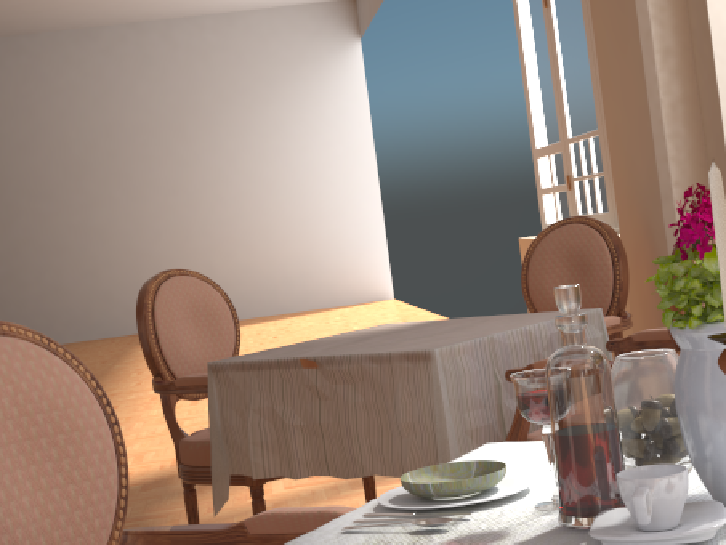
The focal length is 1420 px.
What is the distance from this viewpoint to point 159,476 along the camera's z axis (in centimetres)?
641

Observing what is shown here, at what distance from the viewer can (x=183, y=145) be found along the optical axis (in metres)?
18.5

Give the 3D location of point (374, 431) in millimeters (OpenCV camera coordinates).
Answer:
(29, 389, 3494)

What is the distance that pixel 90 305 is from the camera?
18.4 meters

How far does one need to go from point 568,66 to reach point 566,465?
20.5 ft

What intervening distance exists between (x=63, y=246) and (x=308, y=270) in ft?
10.4

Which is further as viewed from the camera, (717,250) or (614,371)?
(614,371)

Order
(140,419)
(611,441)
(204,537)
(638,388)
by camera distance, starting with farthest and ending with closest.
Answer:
(140,419), (204,537), (638,388), (611,441)

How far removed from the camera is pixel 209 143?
1852 centimetres

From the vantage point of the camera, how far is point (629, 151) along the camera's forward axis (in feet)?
15.2

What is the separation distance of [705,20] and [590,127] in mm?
2930

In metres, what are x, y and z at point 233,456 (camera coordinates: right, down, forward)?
(-0.34, 0.49, 3.82)

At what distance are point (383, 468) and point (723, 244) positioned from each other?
2.36 meters

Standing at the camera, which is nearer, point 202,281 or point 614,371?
point 614,371

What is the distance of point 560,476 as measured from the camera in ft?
4.37

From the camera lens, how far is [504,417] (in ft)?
11.5

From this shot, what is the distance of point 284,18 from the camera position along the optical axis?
1857 cm

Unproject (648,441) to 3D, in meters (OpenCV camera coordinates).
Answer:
(0.28, 0.17, 1.40)

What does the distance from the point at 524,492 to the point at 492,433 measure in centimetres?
196

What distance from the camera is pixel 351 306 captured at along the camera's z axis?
18197 mm

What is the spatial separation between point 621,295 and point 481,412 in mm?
1153

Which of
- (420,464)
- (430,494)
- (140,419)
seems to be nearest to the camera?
(430,494)

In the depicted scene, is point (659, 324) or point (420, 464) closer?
point (420, 464)
